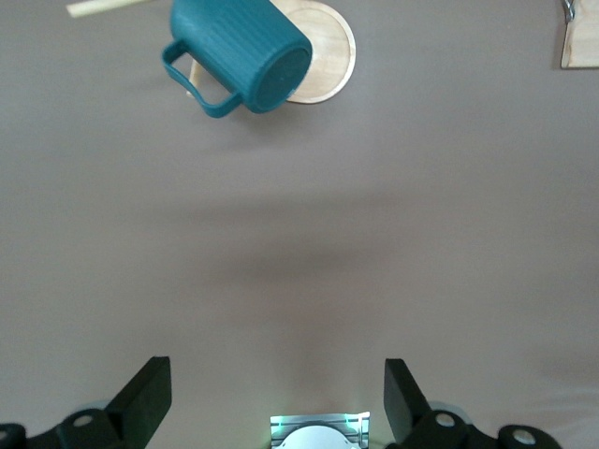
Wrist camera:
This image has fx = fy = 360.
Operator check: the cup at (241, 52) left or right of TCP? -> left
How far forward must the end effector still travel before its fingertips draw even with the cup at (241, 52), in inches? A rough figure will do. -> 5 in
Robot, how far up or down in your own frame do you need to shift to line up with the cup at (241, 52), in inches? A rough figure will do. -> 7 in up
